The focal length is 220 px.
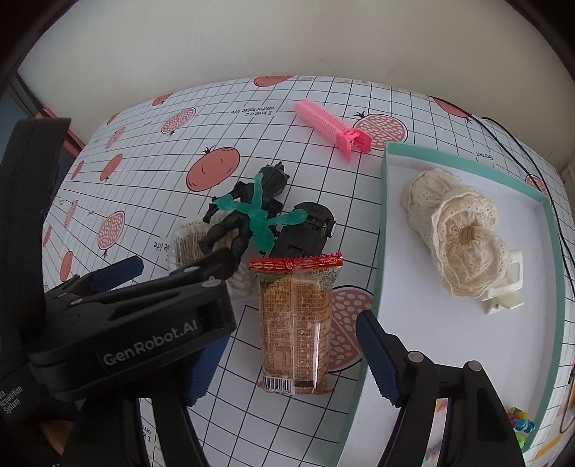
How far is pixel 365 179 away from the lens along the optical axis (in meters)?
0.193

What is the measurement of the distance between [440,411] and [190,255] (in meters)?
0.241

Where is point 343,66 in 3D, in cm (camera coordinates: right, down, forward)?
(9.7, -34.2, 28.9)

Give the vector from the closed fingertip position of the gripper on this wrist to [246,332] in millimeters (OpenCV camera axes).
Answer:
(-37, 28, 39)

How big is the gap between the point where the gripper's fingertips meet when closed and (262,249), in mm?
53

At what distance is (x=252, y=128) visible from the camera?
24.5 centimetres

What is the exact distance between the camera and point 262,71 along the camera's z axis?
1.134ft

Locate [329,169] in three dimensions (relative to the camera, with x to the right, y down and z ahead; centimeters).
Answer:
(3.7, -8.2, 20.3)

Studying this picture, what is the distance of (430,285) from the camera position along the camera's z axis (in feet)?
0.491

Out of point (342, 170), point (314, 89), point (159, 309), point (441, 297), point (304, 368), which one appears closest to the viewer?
point (159, 309)

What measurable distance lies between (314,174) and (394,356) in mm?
176

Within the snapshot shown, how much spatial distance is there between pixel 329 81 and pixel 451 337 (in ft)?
1.167

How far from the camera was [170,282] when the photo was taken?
3.14 inches

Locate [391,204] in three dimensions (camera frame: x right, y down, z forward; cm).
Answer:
(8.8, -4.2, 17.7)

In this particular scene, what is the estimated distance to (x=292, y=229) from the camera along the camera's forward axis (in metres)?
0.162

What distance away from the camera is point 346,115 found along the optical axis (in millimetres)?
226

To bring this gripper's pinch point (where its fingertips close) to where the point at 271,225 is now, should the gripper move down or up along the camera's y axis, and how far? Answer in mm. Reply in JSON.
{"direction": "up", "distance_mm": 57}

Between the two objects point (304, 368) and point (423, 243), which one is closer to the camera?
point (304, 368)

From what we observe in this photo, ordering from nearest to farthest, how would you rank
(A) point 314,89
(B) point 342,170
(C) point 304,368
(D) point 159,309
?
(D) point 159,309
(C) point 304,368
(B) point 342,170
(A) point 314,89

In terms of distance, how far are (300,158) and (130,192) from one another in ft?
0.841

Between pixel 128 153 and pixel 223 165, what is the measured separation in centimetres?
25.7

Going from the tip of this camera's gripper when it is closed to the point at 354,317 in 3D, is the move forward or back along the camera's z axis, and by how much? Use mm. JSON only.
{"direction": "forward", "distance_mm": 28}

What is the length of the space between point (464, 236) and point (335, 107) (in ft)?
0.718

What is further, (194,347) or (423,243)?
(423,243)

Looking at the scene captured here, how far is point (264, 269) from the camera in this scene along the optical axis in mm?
131

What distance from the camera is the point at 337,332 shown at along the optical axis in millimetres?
156
